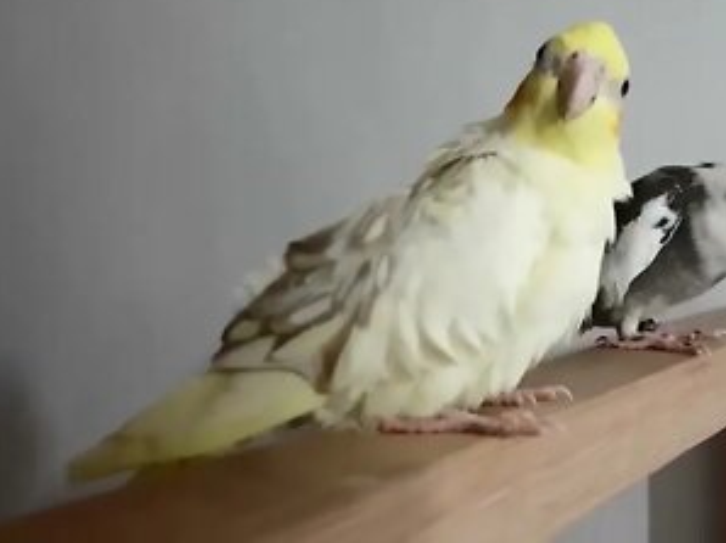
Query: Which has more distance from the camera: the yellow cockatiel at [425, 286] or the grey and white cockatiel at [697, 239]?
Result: the grey and white cockatiel
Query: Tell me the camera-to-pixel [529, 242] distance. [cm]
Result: about 69.4 centimeters
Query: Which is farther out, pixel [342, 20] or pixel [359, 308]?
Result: pixel [342, 20]
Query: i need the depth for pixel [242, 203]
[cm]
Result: about 112.6 centimeters
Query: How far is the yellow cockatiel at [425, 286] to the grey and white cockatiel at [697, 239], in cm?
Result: about 22.7 centimeters
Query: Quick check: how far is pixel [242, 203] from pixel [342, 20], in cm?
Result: about 10.4 centimeters
